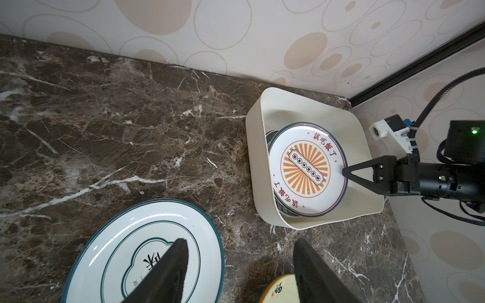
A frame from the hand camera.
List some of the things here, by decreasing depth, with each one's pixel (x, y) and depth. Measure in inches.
1. cream plastic bin: [276, 108]; 15.6 in
2. white green-rimmed plate: [112, 263]; 8.2 in

